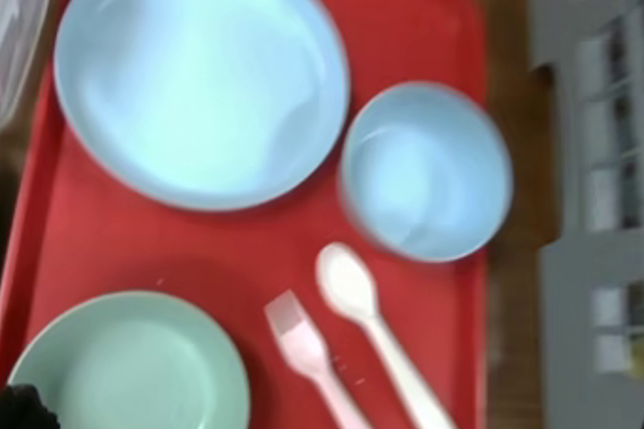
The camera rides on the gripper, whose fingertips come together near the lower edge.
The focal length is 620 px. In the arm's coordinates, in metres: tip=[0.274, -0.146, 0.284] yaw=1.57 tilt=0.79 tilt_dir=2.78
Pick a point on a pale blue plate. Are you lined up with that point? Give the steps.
Pale blue plate: pixel (204, 70)
Spot straight below the gripper: (179, 383)
Offset right in the picture ≈ 0.000 m
Offset up in the picture ≈ 0.200 m
Picture right, in the arm's axes = (cos(yaw), sin(yaw)) = (cos(1.57), sin(1.57)) = (0.001, 1.000)
Picture up, in the arm's axes = (-sin(yaw), cos(yaw)) = (-1.000, 0.001)
Move = offset right × picture right + offset up × picture up = 0.000 × (0.001, 1.000) + 0.200 × (-1.000, 0.001) = (-0.200, 0.000) m
Goal = tip + move = (0.274, -0.146) + (-0.200, 0.000) = (0.074, -0.146) m
Length of the move = √((-0.200)² + 0.000²) = 0.200 m
Lined up (within 0.02 m)? 0.200 ≥ 0.02, so no
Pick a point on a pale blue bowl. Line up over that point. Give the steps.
Pale blue bowl: pixel (427, 169)
Spot straight below the gripper: (179, 383)
Offset right in the picture ≈ 0.163 m
Offset up in the picture ≈ 0.151 m
Picture right, in the arm's axes = (cos(yaw), sin(yaw)) = (cos(1.57), sin(1.57)) = (0.001, 1.000)
Picture up, in the arm's axes = (-sin(yaw), cos(yaw)) = (-1.000, 0.001)
Move = offset right × picture right + offset up × picture up = 0.163 × (0.001, 1.000) + 0.151 × (-1.000, 0.001) = (-0.151, 0.163) m
Goal = tip + move = (0.274, -0.146) + (-0.151, 0.163) = (0.123, 0.017) m
Length of the move = √((-0.151)² + 0.163²) = 0.222 m
Lined up before the move (within 0.02 m)? 0.222 ≥ 0.02, so no
